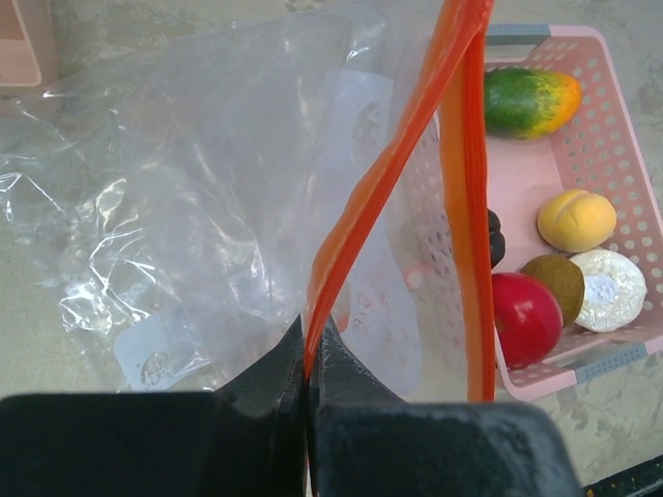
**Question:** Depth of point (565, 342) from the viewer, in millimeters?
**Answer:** 366 millimeters

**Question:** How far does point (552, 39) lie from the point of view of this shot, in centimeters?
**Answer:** 36.3 centimeters

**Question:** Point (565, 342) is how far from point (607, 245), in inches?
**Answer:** 4.4 inches

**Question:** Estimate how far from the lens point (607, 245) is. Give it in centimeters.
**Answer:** 39.8 centimeters

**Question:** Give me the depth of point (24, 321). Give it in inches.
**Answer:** 10.6 inches

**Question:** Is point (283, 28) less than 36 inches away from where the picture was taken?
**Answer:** yes

